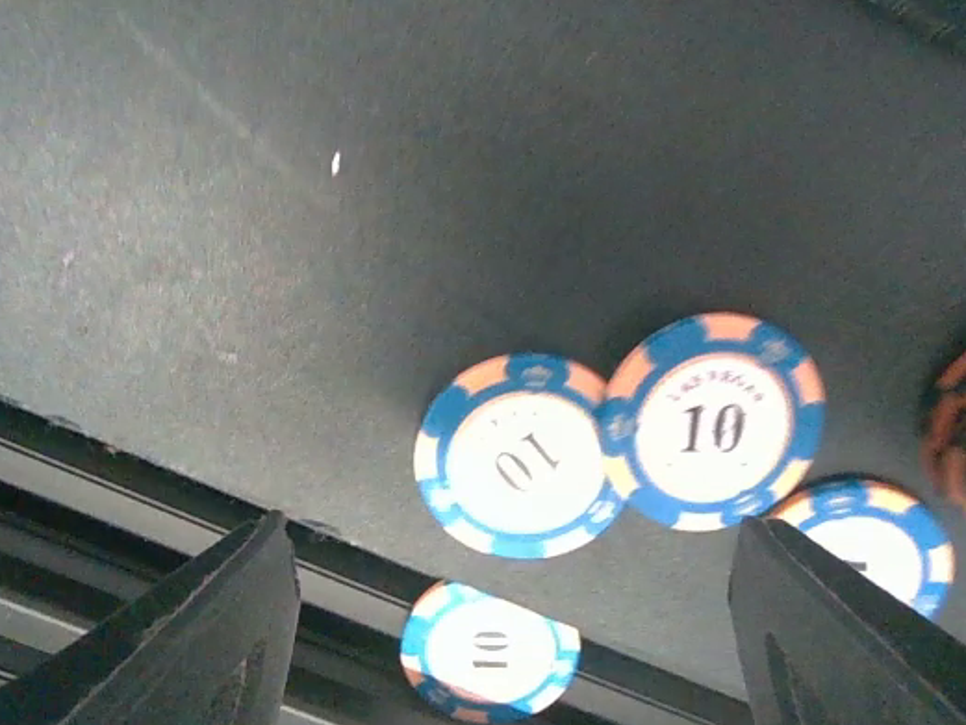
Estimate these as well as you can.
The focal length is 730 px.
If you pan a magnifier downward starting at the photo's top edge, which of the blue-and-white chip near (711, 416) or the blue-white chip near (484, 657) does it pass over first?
the blue-and-white chip

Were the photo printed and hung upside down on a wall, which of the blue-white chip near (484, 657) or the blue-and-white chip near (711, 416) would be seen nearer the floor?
the blue-and-white chip

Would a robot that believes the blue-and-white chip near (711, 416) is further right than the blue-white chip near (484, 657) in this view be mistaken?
no

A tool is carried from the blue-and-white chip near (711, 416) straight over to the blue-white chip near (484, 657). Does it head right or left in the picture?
left

